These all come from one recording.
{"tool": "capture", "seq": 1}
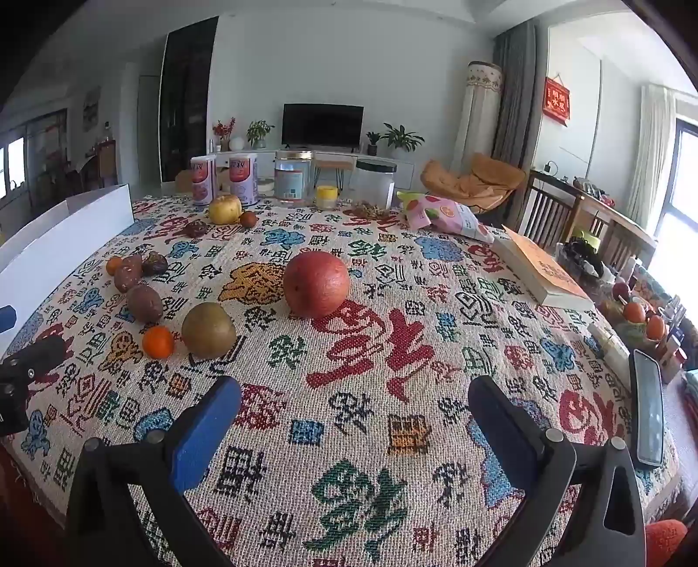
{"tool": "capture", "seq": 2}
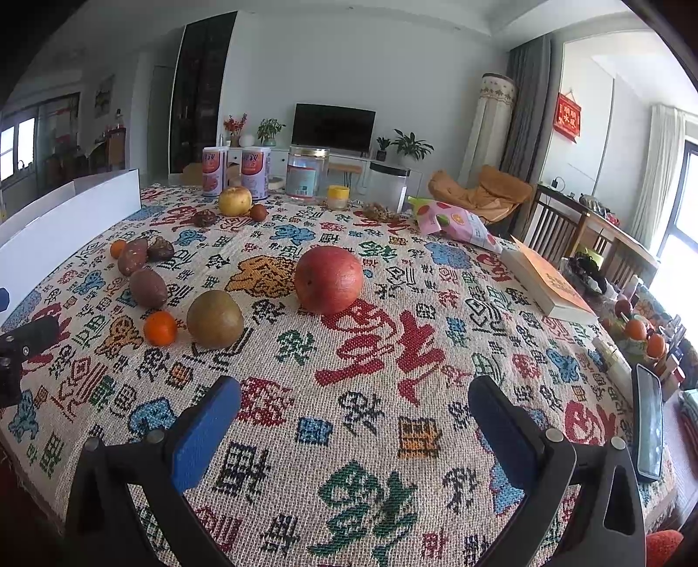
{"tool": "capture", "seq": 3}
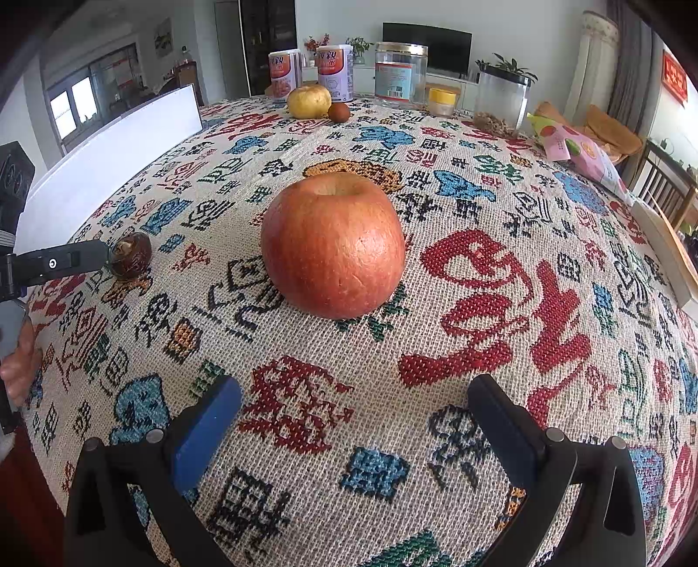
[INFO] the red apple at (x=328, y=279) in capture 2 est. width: 2.6 inches
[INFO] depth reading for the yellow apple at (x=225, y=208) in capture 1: 16.9 inches
